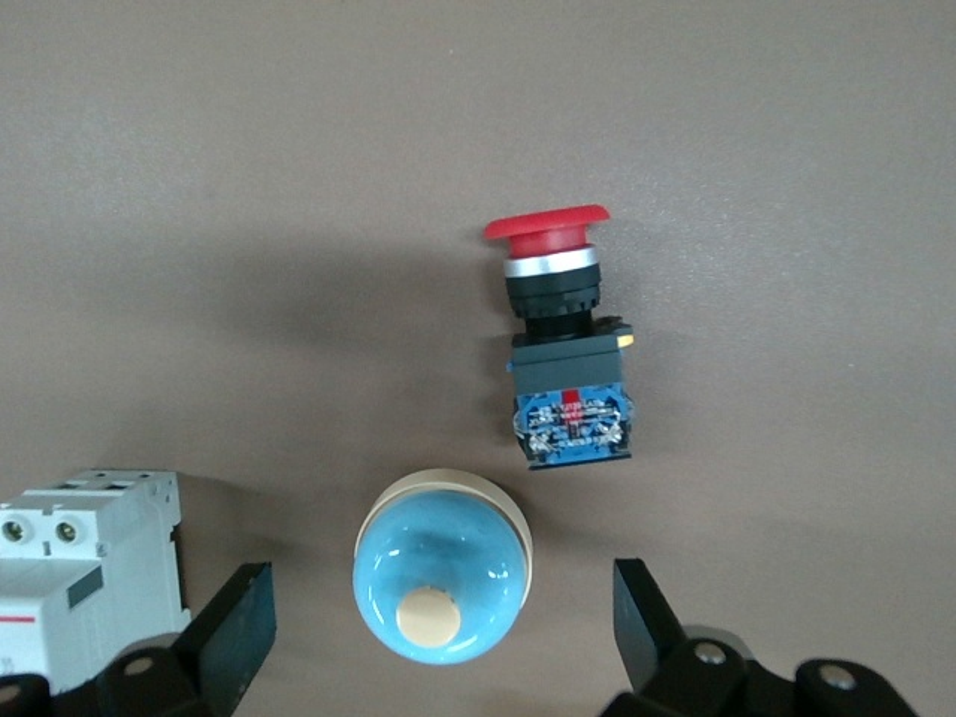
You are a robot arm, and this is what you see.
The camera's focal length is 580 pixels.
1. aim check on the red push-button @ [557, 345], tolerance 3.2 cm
No
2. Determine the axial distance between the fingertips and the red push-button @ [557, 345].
1.6 cm
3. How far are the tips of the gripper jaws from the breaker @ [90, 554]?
11.1 cm
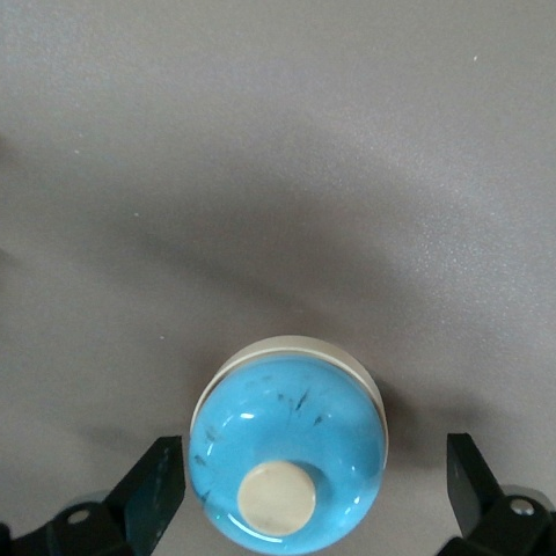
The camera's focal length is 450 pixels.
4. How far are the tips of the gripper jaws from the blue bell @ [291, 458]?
5.1 cm
